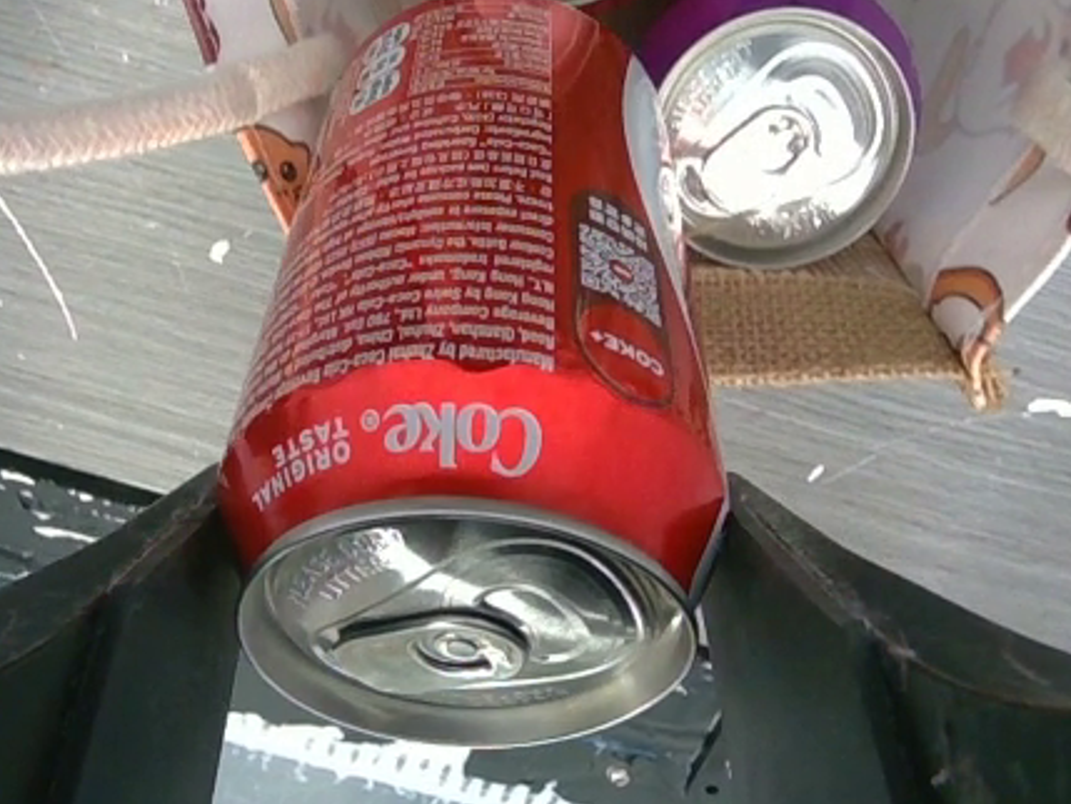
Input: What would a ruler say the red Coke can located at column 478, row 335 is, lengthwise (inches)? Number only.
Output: 4.6
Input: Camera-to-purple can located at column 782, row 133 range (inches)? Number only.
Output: 7.8
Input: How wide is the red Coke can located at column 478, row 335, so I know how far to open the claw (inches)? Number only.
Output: 2.2
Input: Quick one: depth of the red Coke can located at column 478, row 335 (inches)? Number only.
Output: 4.3
